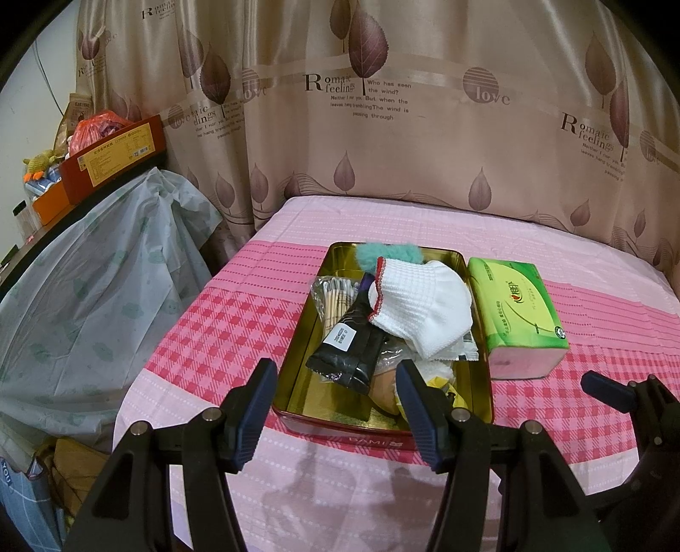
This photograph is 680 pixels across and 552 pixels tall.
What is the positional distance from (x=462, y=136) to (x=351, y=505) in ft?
1.959

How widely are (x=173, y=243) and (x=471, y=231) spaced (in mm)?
763

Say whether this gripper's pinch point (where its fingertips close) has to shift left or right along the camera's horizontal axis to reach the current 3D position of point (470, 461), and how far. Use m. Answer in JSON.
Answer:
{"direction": "right", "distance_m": 0.037}

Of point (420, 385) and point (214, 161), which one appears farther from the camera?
point (214, 161)

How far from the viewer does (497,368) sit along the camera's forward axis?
0.215m

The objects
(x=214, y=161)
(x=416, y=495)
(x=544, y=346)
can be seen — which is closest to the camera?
(x=416, y=495)

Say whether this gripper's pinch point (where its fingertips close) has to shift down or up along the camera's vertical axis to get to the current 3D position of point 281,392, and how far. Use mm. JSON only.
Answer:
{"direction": "down", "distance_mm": 50}

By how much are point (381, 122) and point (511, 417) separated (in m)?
0.533

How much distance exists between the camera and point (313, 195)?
607mm

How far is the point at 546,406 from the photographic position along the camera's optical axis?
191 millimetres

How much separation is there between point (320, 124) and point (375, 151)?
0.136m

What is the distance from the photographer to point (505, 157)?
1.316 feet

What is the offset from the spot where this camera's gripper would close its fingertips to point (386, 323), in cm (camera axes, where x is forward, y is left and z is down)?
(8.5, -4.3, -0.8)

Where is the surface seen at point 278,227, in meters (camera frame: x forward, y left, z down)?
(0.500, 0.114, -0.128)

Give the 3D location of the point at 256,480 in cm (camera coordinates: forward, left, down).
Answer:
(17.7, 6.9, 16.5)

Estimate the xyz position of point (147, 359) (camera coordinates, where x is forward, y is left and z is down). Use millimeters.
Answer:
(589, 543, 193)

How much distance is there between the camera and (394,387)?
202 mm

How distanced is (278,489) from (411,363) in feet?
0.558

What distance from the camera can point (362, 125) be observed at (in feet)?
1.510

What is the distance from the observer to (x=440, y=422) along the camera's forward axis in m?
0.071

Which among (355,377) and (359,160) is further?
(359,160)

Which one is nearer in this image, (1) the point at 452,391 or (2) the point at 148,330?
(1) the point at 452,391

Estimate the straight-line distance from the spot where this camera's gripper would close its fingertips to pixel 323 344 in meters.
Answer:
0.070

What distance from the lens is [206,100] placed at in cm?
40.1

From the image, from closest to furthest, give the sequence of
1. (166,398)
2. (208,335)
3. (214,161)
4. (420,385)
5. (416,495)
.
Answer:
(420,385)
(416,495)
(166,398)
(208,335)
(214,161)

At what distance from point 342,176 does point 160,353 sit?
502 mm

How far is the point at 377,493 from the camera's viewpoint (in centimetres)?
16.5
